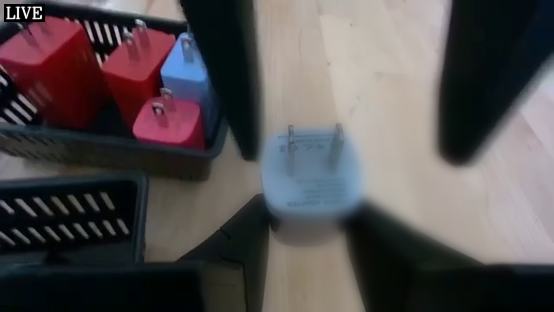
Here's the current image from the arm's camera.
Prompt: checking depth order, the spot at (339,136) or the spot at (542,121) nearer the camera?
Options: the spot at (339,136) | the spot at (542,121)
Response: the spot at (339,136)

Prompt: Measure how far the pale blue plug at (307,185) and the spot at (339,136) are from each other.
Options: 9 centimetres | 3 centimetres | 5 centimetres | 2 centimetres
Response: 2 centimetres

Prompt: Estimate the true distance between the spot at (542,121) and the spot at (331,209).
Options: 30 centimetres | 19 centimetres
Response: 30 centimetres

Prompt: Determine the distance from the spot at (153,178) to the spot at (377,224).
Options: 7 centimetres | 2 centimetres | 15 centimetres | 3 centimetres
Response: 15 centimetres

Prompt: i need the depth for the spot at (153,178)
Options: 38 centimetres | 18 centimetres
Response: 18 centimetres

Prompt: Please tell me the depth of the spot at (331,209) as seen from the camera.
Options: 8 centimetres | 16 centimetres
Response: 8 centimetres

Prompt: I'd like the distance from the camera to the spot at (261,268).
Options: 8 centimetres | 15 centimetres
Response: 8 centimetres

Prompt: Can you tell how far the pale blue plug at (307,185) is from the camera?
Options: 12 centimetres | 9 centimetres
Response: 9 centimetres

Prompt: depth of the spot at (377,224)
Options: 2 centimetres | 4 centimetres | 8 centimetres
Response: 8 centimetres

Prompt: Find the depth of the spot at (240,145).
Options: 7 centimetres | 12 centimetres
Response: 7 centimetres

